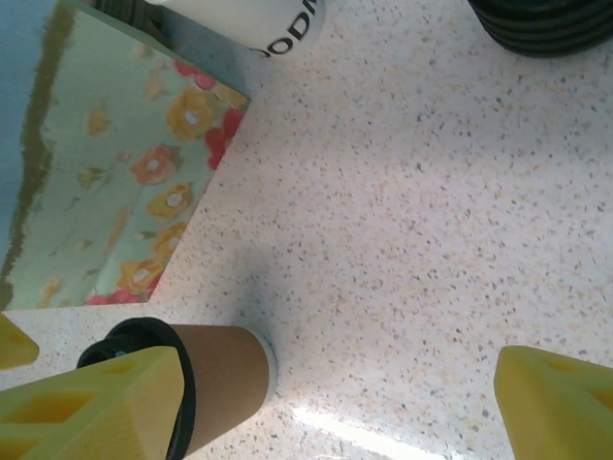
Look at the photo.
The hand-frame displacement from the fingertips to the white cup seen at [264, 5] is 5cm left, 8cm up and 22cm forward.
Depth-wise, along the approach, the black lid seen at [136, 335] lies in front of the fingers by 10cm.
Seen from the wrist camera, the black lid seen at [136, 335] is offset from the fingertips by 11cm left.
